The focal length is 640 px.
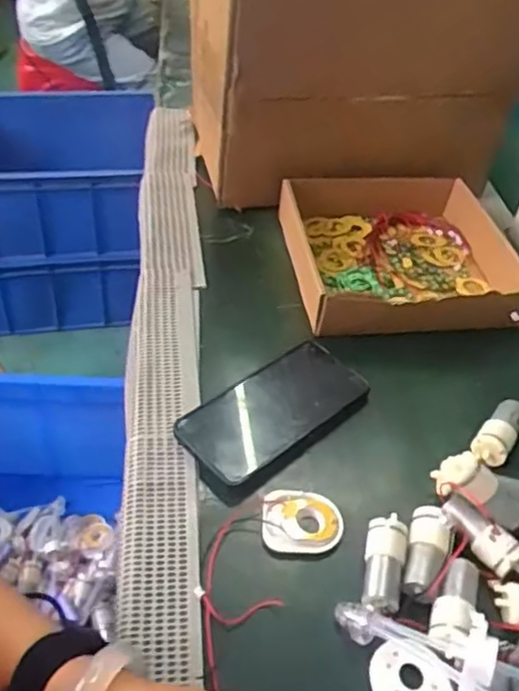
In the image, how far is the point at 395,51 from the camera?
0.634 m

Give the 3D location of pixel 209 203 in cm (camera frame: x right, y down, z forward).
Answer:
(-6.0, -16.7, 75.7)

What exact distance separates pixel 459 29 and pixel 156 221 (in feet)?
1.188

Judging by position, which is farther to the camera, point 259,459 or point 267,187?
point 267,187

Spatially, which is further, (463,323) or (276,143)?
(276,143)

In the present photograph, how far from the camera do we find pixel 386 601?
1.397 ft

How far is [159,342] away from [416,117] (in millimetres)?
375

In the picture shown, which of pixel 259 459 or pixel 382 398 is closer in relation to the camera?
pixel 259 459

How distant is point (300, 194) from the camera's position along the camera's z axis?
72.8cm

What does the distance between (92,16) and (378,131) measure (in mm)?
1141

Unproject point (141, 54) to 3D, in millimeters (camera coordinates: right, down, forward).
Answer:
(-297, -731, 1596)

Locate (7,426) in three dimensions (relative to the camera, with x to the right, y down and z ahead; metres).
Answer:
(-0.386, 0.124, 0.969)

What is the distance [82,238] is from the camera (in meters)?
1.433

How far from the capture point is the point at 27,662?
304 millimetres

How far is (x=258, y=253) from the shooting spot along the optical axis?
27.77 inches

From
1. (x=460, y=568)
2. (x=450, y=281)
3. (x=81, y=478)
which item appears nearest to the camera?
(x=460, y=568)

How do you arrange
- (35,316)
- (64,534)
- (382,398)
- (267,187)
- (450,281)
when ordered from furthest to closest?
(35,316), (64,534), (267,187), (450,281), (382,398)

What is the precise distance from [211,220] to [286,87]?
171 millimetres

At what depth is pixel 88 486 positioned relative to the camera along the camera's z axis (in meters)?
1.055

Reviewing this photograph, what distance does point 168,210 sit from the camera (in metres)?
0.725

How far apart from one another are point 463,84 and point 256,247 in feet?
0.902

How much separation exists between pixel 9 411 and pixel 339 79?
0.654 m

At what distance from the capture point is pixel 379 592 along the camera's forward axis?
0.427m
